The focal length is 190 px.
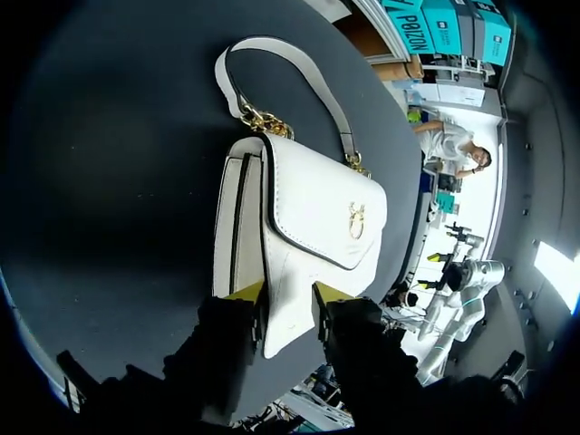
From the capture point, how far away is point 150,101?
8.1 cm

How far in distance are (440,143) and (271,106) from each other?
1919mm

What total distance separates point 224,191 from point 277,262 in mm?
58

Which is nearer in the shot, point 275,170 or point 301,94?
point 275,170

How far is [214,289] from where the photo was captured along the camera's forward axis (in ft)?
0.440

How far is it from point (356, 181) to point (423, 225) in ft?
5.739

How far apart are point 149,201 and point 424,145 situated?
6.278 feet

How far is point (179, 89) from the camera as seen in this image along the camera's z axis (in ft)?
0.301

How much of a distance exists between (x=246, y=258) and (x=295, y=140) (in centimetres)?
12.1

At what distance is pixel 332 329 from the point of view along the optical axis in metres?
0.070

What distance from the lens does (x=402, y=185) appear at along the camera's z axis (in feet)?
1.694

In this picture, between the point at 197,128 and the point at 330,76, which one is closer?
the point at 197,128

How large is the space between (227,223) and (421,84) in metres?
4.434

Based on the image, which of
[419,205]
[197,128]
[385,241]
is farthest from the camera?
[419,205]

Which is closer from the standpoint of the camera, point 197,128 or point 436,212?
point 197,128

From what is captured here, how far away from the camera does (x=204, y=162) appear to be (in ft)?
0.393

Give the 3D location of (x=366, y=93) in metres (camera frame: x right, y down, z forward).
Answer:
(0.132, -0.209, 0.261)

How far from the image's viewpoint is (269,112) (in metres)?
0.147

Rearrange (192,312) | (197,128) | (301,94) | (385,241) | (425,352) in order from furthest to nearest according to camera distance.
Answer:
(425,352), (385,241), (301,94), (192,312), (197,128)

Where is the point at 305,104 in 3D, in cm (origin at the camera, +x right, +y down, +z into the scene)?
(1.7, -11.4, 17.4)

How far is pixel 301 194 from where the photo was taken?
10.7cm

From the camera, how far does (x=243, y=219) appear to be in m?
0.113

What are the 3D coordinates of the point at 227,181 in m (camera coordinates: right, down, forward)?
(-0.040, -0.022, 0.118)
